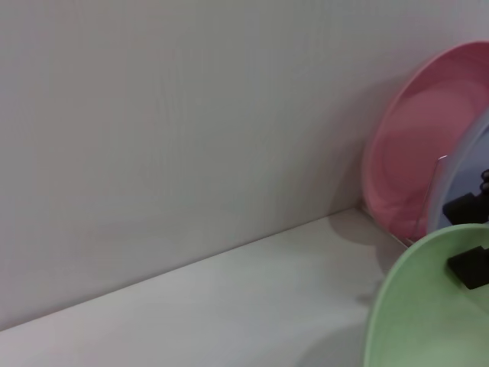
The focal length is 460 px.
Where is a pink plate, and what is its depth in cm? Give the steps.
Location: (423, 124)
Opposite edges: (379, 223), (468, 43)
Apparent size = sqrt((468 - 379)**2 + (223 - 43)**2) = 201 px
Physical size ~ 17.8 cm
Distance = focal length * physical size / apparent size = 460 * 17.8 / 201 = 40.7 cm
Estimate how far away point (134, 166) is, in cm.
37.9
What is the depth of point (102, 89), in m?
0.329
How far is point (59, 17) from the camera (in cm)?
29.2
